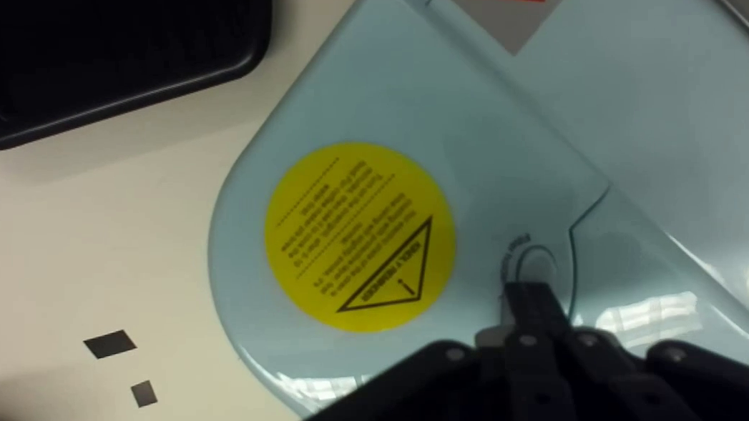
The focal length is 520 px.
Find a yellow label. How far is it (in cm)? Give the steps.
Pixel: (359, 236)
Opposite edges: (336, 145), (382, 330)
Size in pixels = sqrt((382 - 336)^2 + (330 - 145)^2) = 191 px
Physical size: about 6.6 cm
Depth = focal length * physical size / size in pixels = 520 * 6.6 / 191 = 18.0 cm
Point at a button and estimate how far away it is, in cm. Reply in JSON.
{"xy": [539, 265], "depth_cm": 17.6}
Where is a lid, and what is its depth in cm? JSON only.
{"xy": [497, 177], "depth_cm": 17.1}
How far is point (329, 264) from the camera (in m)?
0.183
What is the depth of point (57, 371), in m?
0.427
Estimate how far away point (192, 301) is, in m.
0.405
